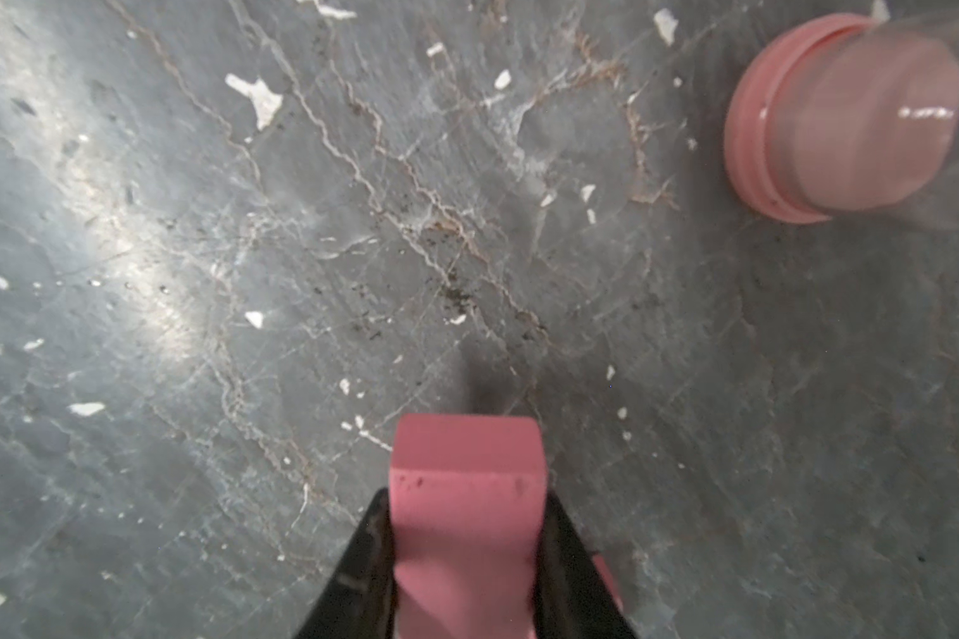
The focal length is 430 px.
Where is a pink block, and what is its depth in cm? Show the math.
Pixel: (468, 465)
Endpoints: (393, 530), (540, 530)
Span in pixels = 540 - 393 = 147 px
Real span ≈ 2.7 cm
Depth = focal length * real span / span in pixels = 430 * 2.7 / 147 = 7.9 cm
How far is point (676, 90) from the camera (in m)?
0.10
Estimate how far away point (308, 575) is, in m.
0.12
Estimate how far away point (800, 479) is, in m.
0.14
